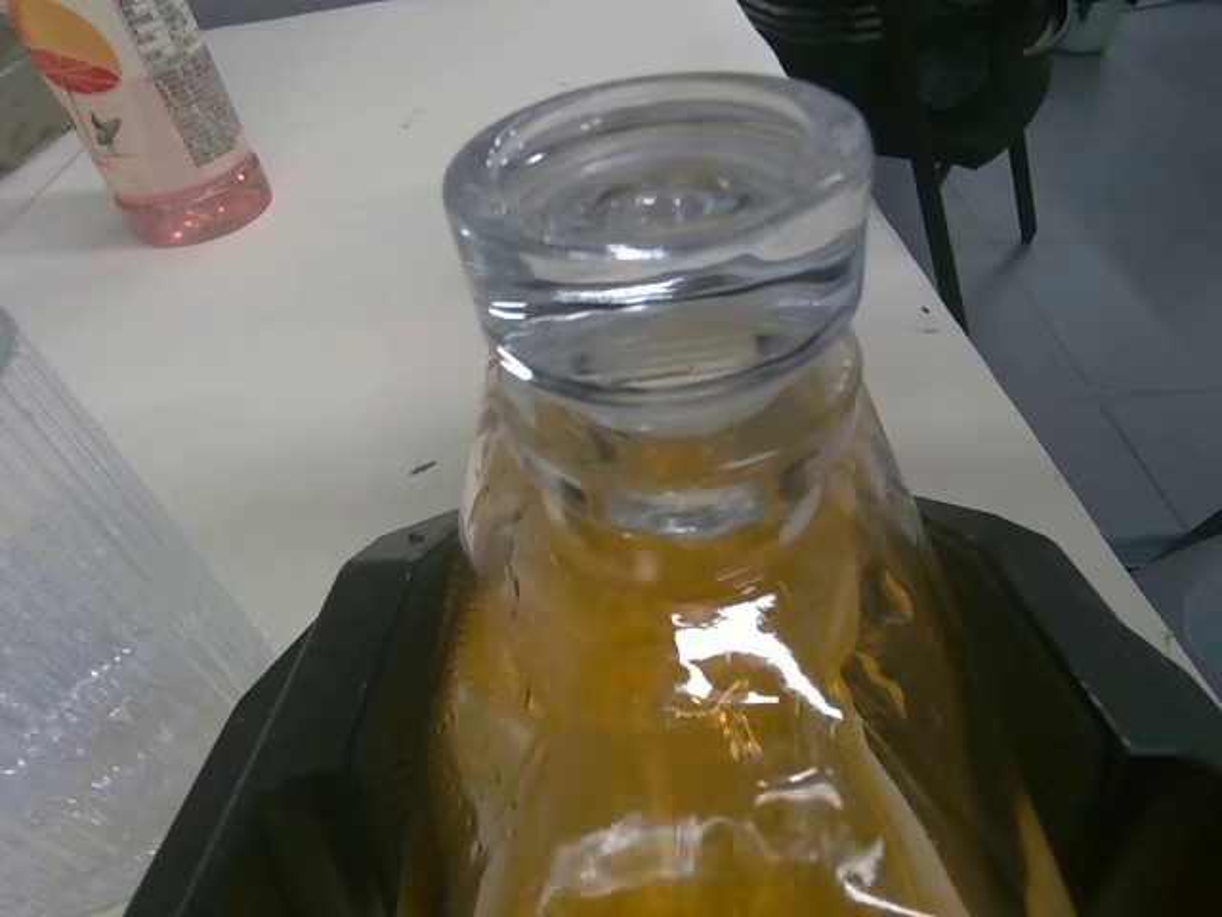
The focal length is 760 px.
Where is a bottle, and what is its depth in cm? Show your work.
Position in the image: (128, 67)
Endpoints: (81, 135), (215, 68)
Apparent span = √((215 - 81)² + (135 - 68)²) = 150 px
True span ≈ 6.0 cm
Distance from the camera = focal length × true span / apparent span = 760 × 6.0 / 150 = 30.4 cm
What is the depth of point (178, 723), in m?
0.132
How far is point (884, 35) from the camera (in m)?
1.015
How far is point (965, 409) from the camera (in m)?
0.204
